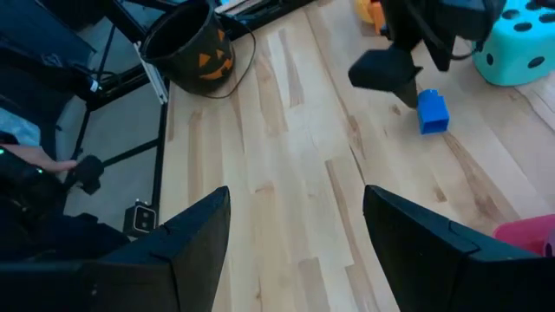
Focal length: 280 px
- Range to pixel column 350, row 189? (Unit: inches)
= 16
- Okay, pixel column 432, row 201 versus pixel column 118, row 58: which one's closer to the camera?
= pixel column 432, row 201
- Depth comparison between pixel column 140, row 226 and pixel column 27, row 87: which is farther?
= pixel column 27, row 87
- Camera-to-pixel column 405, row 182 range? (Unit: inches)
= 15
